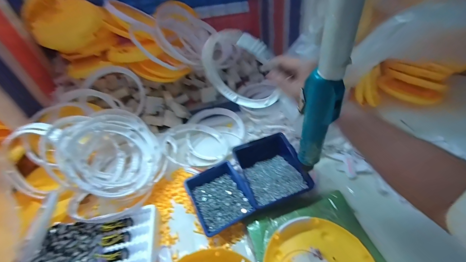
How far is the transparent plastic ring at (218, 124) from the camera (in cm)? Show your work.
Edges: (196, 113), (243, 142)
Physical span ≈ 17.1 cm
Span in pixels = √((243 - 196)² + (142 - 113)²) = 55 px
Focal length ≈ 220 px
Depth = focal length × physical span / span in pixels = 220 × 17.1 / 55 = 68.4 cm
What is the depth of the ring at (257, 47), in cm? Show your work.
Edges: (239, 30), (239, 105)
Physical span ≈ 16.1 cm
Span in pixels = 105 - 30 = 75 px
Depth = focal length × physical span / span in pixels = 220 × 16.1 / 75 = 47.2 cm
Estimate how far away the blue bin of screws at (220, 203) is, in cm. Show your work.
Edges: (206, 169), (232, 224)
Physical span ≈ 13.9 cm
Span in pixels = √((232 - 206)² + (224 - 169)²) = 61 px
Depth = focal length × physical span / span in pixels = 220 × 13.9 / 61 = 50.1 cm
